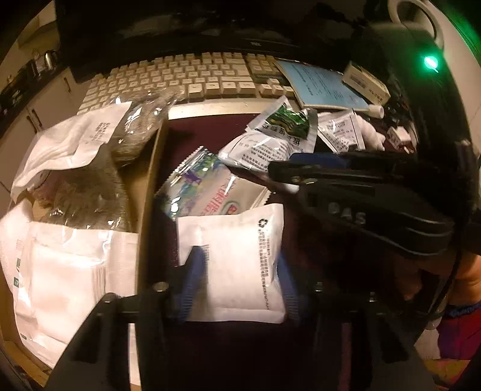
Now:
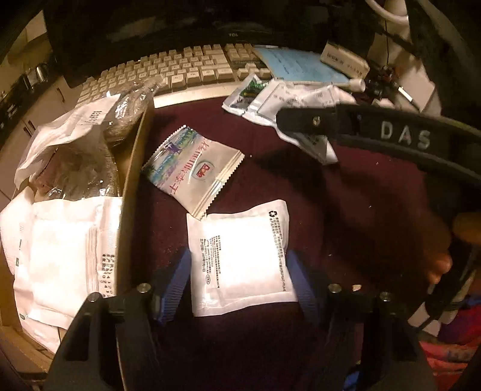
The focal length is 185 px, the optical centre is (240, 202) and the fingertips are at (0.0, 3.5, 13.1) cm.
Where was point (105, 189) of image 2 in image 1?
[114, 222]
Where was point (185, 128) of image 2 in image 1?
[202, 150]
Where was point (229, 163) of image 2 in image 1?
[256, 203]
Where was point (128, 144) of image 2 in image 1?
[139, 163]
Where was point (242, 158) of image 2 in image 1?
[268, 195]
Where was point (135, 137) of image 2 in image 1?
[149, 161]
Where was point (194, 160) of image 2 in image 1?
[220, 201]
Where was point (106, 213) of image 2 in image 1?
[116, 251]
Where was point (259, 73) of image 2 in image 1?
[282, 92]
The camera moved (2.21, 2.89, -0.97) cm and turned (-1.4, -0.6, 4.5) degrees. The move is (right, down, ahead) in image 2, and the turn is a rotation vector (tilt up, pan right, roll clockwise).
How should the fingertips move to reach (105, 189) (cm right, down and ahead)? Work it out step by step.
Same point in image 1: (114, 222)
Lens distortion: too large to triangulate
Depth ~ 12.0 cm
Right of the camera ~ -10.9 cm
Down from the camera ~ -1.0 cm
Offset = (right, down, depth) - fingertips = (-10.9, -1.0, 12.0) - (0.0, 3.5, 13.1) = (-10.9, -4.5, -1.1) cm
Between the fingers? no
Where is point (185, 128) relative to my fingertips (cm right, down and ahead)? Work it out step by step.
Same point in image 1: (202, 150)
Lens distortion: too large to triangulate
Depth ~ 17.8 cm
Right of the camera ~ -5.8 cm
Down from the camera ~ -7.8 cm
Offset = (right, down, depth) - fingertips = (-5.8, -7.8, 17.8) - (0.0, 3.5, 13.1) = (-5.8, -11.3, 4.7) cm
Between the fingers? no
